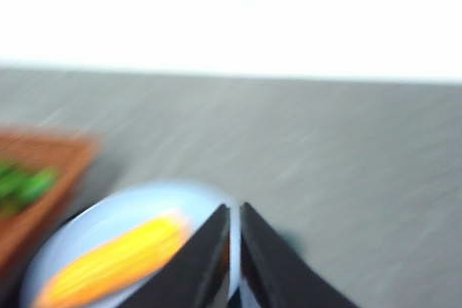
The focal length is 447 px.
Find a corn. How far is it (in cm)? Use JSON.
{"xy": [110, 262], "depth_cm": 40.7}
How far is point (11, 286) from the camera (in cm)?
43.9
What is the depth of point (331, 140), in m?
0.62
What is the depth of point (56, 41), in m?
0.86
